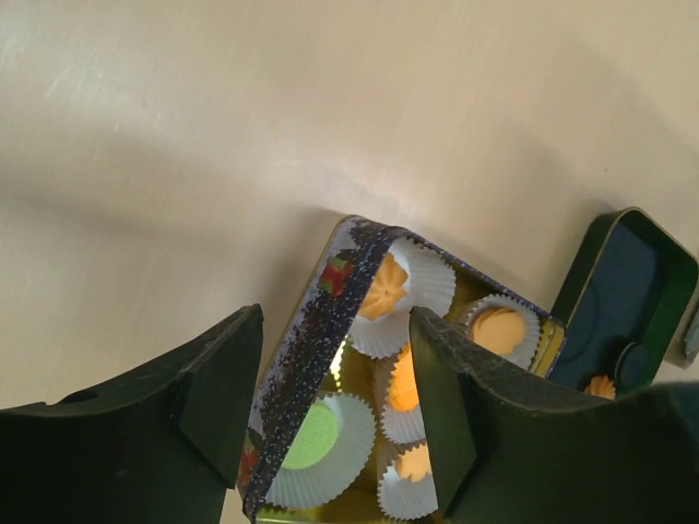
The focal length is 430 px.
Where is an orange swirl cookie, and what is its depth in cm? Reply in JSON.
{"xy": [387, 289], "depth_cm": 25.0}
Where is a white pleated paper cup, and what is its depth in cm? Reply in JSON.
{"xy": [307, 488], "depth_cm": 24.6}
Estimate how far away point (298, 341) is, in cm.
22.4
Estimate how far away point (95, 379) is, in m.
0.206
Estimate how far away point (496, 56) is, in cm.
27.2
